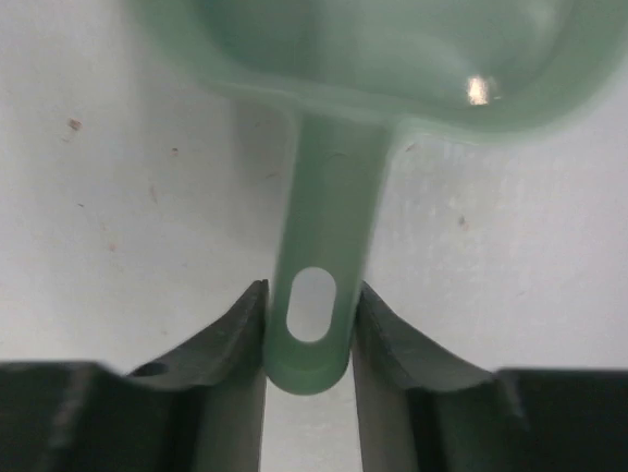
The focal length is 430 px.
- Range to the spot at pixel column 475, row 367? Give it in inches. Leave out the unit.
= 3.1
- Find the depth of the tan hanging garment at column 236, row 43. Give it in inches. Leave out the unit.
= No tan hanging garment in this image
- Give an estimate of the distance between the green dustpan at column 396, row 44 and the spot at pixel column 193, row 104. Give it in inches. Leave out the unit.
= 2.8
